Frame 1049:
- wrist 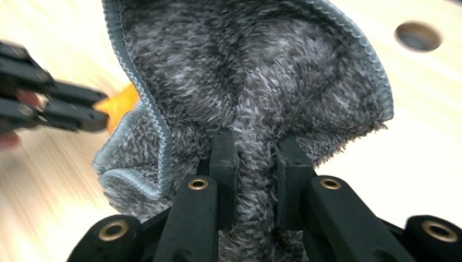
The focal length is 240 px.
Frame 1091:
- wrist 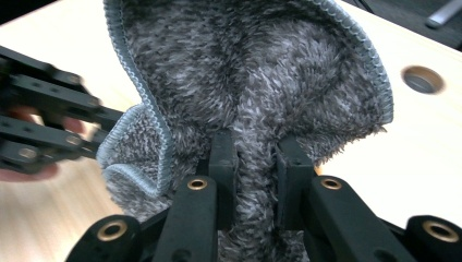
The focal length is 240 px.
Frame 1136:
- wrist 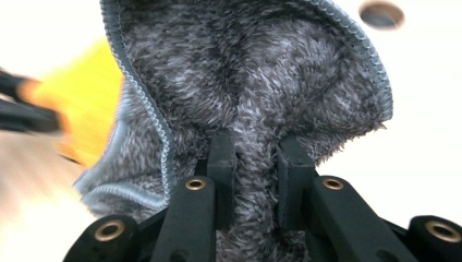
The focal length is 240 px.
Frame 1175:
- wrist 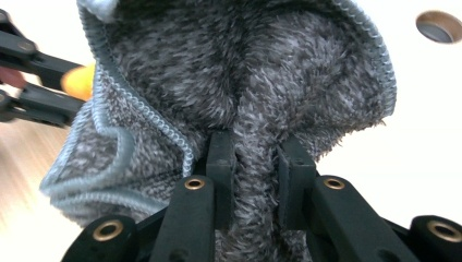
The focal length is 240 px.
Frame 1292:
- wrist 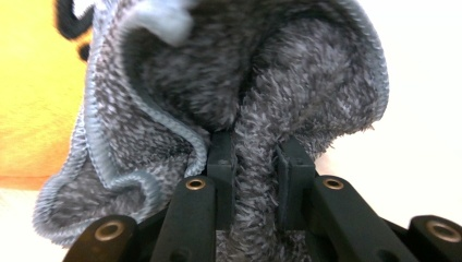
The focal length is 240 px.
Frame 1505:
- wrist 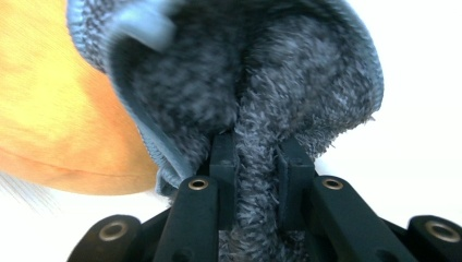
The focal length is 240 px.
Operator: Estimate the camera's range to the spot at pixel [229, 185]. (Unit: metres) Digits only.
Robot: 0.074
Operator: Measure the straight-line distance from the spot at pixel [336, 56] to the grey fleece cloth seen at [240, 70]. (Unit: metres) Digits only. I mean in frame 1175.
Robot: 0.035
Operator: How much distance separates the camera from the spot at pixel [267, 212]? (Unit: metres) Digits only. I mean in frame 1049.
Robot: 0.079
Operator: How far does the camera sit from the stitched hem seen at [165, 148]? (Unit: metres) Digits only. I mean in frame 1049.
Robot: 0.088
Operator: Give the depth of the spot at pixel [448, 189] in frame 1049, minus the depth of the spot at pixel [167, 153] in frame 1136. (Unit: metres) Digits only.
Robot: 0.120
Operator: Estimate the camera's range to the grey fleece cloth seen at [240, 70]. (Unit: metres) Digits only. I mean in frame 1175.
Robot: 0.091
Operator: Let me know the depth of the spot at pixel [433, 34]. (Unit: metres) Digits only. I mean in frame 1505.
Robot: 0.196
